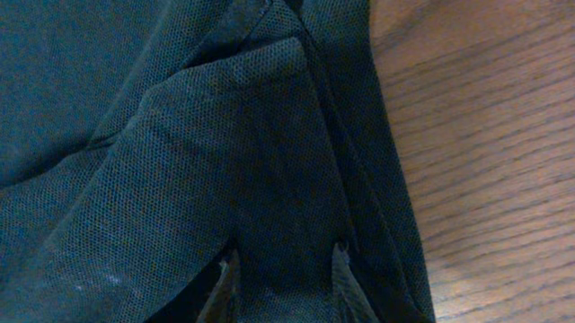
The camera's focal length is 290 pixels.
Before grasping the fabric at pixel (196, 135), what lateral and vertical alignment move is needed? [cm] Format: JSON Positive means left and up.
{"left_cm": 3, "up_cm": 4}

